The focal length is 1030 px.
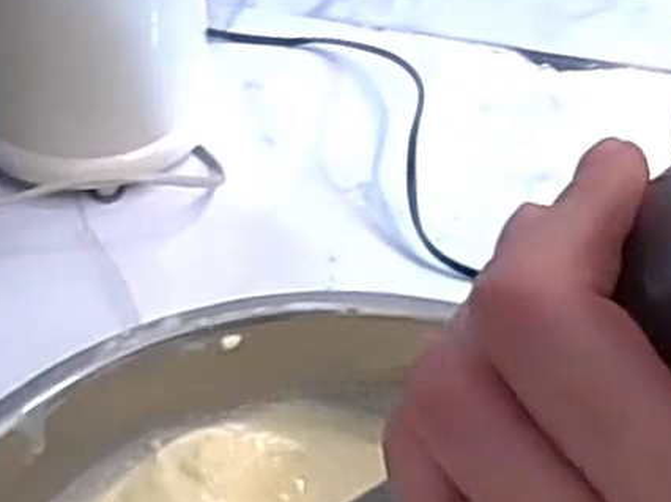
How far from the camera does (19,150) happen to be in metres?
0.50

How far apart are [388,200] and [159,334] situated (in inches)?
9.23

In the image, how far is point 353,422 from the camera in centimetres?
37.3

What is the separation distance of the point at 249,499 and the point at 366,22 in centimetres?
38.2

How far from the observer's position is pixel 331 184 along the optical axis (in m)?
0.55

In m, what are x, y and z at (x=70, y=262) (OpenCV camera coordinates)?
(-0.131, 0.006, 0.499)

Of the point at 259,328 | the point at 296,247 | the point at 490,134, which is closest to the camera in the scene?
the point at 259,328

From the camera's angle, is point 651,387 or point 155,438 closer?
point 651,387

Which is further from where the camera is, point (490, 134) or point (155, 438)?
point (490, 134)

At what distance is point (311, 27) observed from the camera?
2.090 feet

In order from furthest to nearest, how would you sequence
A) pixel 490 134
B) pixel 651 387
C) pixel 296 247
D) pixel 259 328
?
pixel 490 134
pixel 296 247
pixel 259 328
pixel 651 387

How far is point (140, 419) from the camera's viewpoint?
347 mm

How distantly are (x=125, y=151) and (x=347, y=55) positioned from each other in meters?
0.17

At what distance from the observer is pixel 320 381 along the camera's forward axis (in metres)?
0.36

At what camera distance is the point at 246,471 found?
0.35 m

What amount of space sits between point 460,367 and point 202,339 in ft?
0.61

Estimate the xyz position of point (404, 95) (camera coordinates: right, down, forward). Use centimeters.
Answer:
(4.0, -9.1, 60.3)

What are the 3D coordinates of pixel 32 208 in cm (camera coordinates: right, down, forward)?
(-15.4, -2.1, 51.2)

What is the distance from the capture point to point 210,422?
36.0 centimetres

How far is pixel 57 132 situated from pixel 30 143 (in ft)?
0.05

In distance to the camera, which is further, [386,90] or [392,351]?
[386,90]

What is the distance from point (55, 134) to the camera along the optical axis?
1.632 ft

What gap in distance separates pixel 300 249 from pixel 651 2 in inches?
12.99
